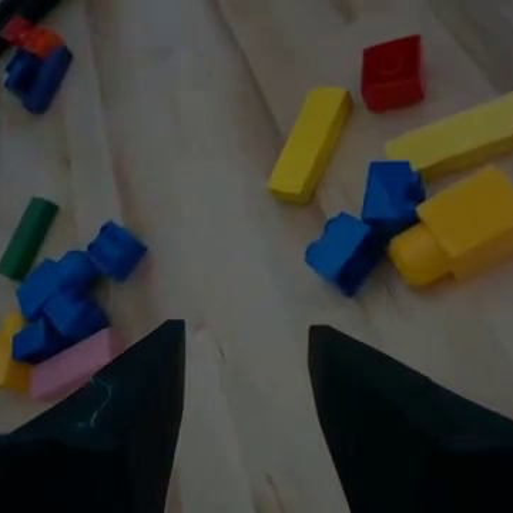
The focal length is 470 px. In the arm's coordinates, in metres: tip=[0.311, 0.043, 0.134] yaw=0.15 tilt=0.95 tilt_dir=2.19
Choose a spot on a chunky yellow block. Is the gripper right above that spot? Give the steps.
Chunky yellow block: pixel (322, 116)
Spot straight below the gripper: (394, 409)
Offset right in the picture ≈ -0.010 m
Offset up in the picture ≈ 0.169 m
Picture right, in the arm's axes = (cos(yaw), sin(yaw)) = (cos(0.15), sin(0.15)) = (0.989, 0.149)
Picture up, in the arm's axes = (-sin(yaw), cos(yaw)) = (-0.149, 0.989)
Move = offset right * picture right + offset up * picture up = -0.010 * (0.989, 0.149) + 0.169 * (-0.149, 0.989) = (-0.035, 0.166) m
New position = tip + move = (0.311, 0.043) + (-0.035, 0.166) = (0.276, 0.209) m
Length of the move = sqrt((-0.035)^2 + 0.166^2) = 0.170 m
Lined up (within 0.02 m)? 0.170 >= 0.02, so no
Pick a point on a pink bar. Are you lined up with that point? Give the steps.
Pink bar: pixel (66, 371)
Spot straight below the gripper: (394, 409)
Offset right in the picture ≈ -0.208 m
Offset up in the picture ≈ 0.037 m
Picture right, in the arm's axes = (cos(yaw), sin(yaw)) = (cos(0.15), sin(0.15)) = (0.989, 0.149)
Picture up, in the arm's axes = (-sin(yaw), cos(yaw)) = (-0.149, 0.989)
Move = offset right * picture right + offset up * picture up = -0.208 * (0.989, 0.149) + 0.037 * (-0.149, 0.989) = (-0.211, 0.006) m
New position = tip + move = (0.311, 0.043) + (-0.211, 0.006) = (0.100, 0.049) m
Length of the move = sqrt((-0.211)^2 + 0.006^2) = 0.211 m
Lined up (within 0.02 m)? 0.211 >= 0.02, so no
